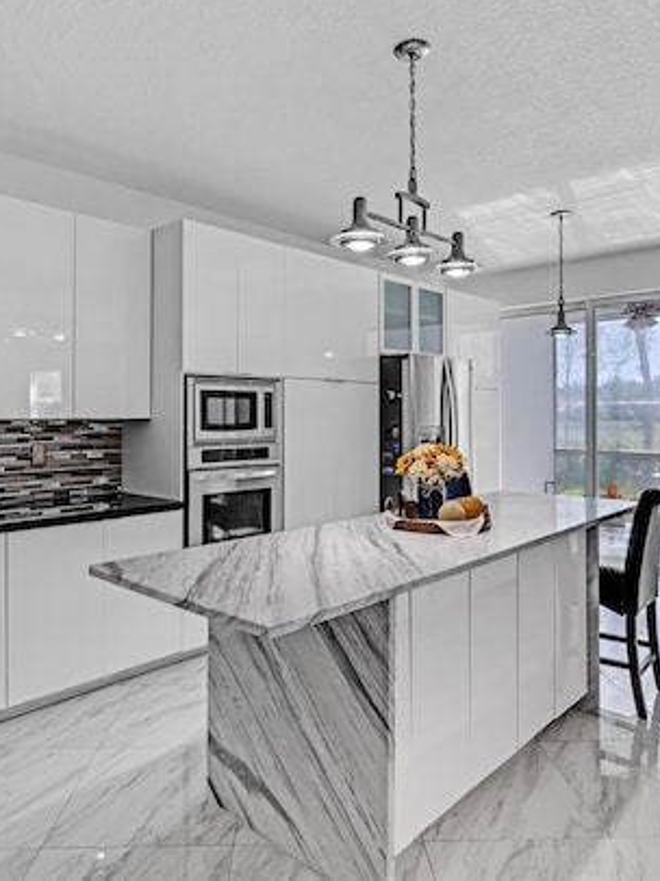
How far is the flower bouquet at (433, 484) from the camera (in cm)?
252.1
